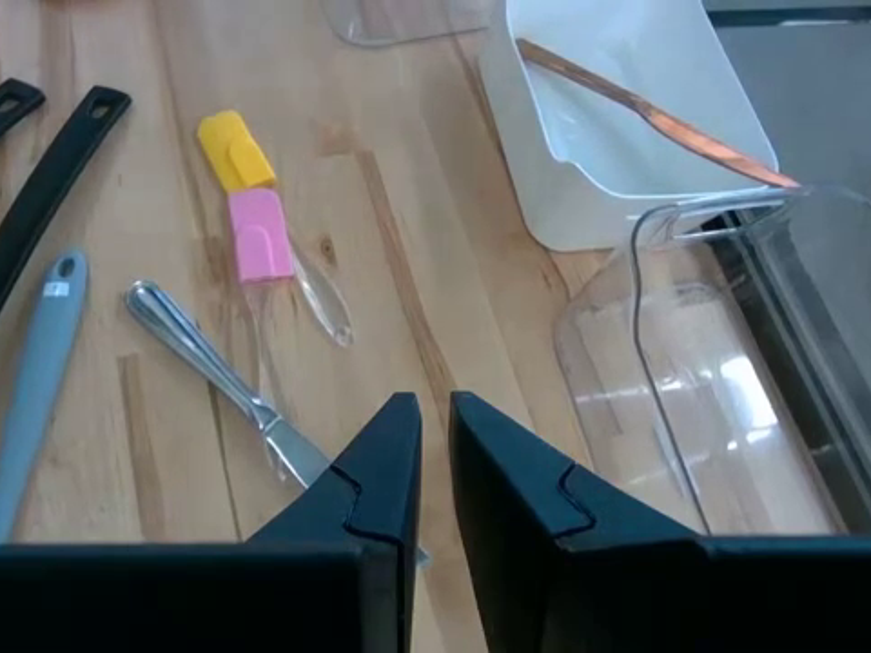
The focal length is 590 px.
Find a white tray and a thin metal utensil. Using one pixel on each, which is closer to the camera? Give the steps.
White tray: at (628, 126), depth ≈ 43.5 cm
Thin metal utensil: at (211, 370), depth ≈ 31.6 cm
Comparison: 31.6 < 43.5
Closer to the camera: thin metal utensil
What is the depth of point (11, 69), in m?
0.36
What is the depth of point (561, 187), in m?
0.35
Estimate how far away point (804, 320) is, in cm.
39.2
